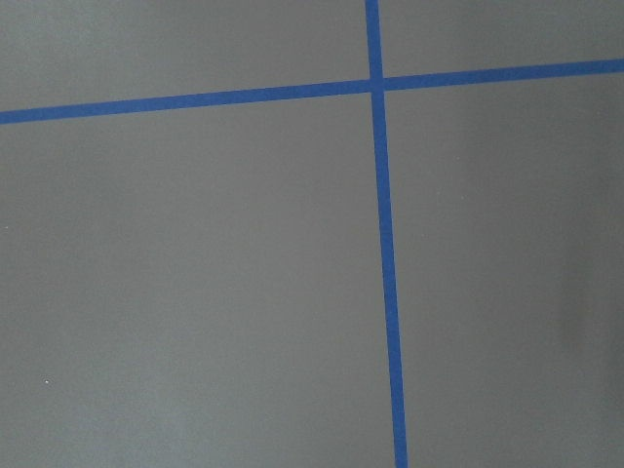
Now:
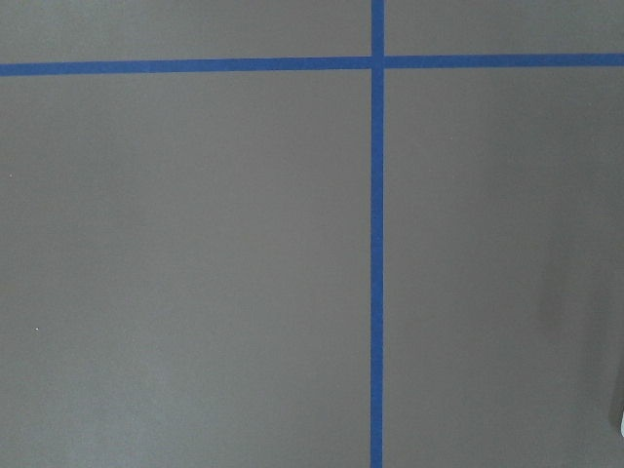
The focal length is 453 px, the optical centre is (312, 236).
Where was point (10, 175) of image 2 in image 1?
[6, 227]
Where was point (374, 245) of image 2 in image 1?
[387, 273]
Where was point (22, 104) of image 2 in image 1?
[13, 153]
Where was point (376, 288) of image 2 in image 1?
[392, 316]
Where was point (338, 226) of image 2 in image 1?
[348, 256]
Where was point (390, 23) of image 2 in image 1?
[387, 44]
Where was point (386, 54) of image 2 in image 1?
[385, 76]
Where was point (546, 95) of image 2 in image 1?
[553, 107]
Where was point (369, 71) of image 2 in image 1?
[368, 95]
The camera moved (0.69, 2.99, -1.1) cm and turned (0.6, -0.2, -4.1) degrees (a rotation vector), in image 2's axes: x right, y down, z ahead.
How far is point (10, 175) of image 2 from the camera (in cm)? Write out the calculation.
Match in image 1: (6, 227)
Lens distortion: small
With the camera's turn undone = (6, 227) rotated by (-0.6, 0.2, 4.1) degrees = (10, 210)
Disparity in y = 210 - 175 = 35 px
Pixels from centre = 210 - 236 = -26 px
Depth = (focal length × move down - pixels from centre × move ahead) / disparity = (453 × 2.99 - (-26) × (-1.1)) / 35 = (1354.47 - 28.6) / 35 = 1325.87 / 35 = 37.9 cm
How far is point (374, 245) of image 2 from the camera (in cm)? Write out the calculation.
Match in image 1: (387, 273)
Lens distortion: small
With the camera's turn undone = (387, 273) rotated by (-0.6, 0.2, 4.1) degrees = (386, 283)
Disparity in y = 283 - 245 = 38 px
Pixels from centre = 283 - 236 = 47 px
Depth = (focal length × move down - pixels from centre × move ahead) / disparity = (453 × 2.99 - 47 × (-1.1)) / 38 = (1354.47 - (-51.7)) / 38 = 1406.17 / 38 = 37.0 cm
